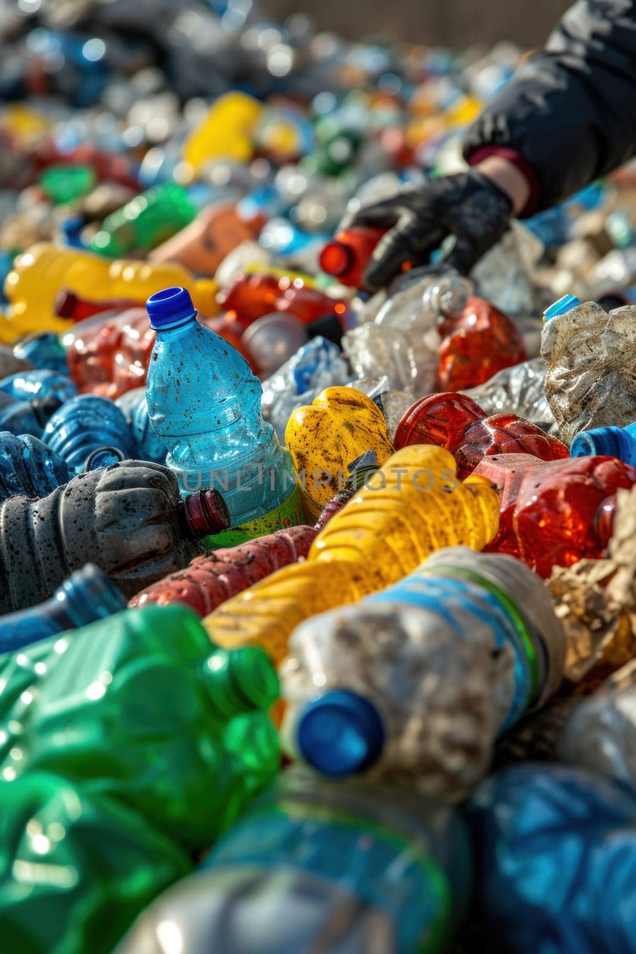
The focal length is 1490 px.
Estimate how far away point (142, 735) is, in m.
0.715
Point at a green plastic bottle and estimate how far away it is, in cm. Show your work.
Location: (145, 222)
Endpoints: (92, 250), (188, 198)
Apparent span = sqrt((188 - 92)^2 + (250 - 198)^2) = 109 px
Actual span ≈ 15.2 cm
Depth = focal length * actual span / apparent span = 1490 * 15.2 / 109 = 207.8 cm
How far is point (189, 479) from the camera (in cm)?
105.1
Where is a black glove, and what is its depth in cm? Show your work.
Location: (435, 224)
Endpoints: (341, 228), (511, 201)
Apparent span = sqrt((511 - 341)^2 + (228 - 201)^2) = 172 px
Actual span ≈ 17.0 cm
Depth = focal length * actual span / apparent span = 1490 * 17.0 / 172 = 147.3 cm
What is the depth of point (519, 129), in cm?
151.5
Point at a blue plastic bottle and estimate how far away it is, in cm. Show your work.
Location: (424, 672)
Endpoints: (288, 743), (551, 606)
Apparent span = sqrt((551 - 288)^2 + (743 - 606)^2) = 297 px
Actual span ≈ 14.3 cm
Depth = focal length * actual span / apparent span = 1490 * 14.3 / 297 = 71.7 cm
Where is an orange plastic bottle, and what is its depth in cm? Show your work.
Location: (364, 548)
Endpoints: (216, 642), (481, 479)
Apparent span = sqrt((481 - 216)^2 + (642 - 479)^2) = 311 px
Actual span ≈ 18.2 cm
Depth = focal length * actual span / apparent span = 1490 * 18.2 / 311 = 87.2 cm
